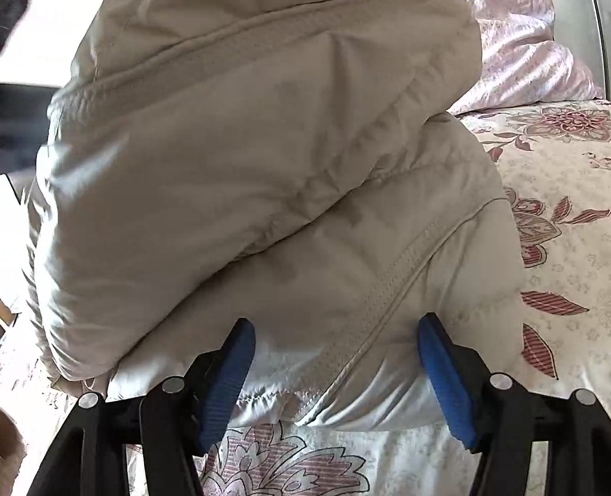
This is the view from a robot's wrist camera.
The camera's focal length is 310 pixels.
From the look of it, the surface at (386, 206) is 10.9 cm from the camera.
The distance between the lens and the surface at (494, 79) is 35.1 cm.
Depth comparison of the surface at (526, 332) and the surface at (523, 132): the farther is the surface at (523, 132).
In the real scene, the surface at (400, 356) and the surface at (526, 332) are separated by 7.6 cm, point to point.
The range from the camera to the surface at (400, 356) is 10.3 cm.
Measured from the camera, the surface at (434, 228) is 10.6 cm away.
distance from the surface at (247, 402) to the surface at (434, 228) is roughly 10.1 cm
The depth of the surface at (247, 402) is 11.7 cm.
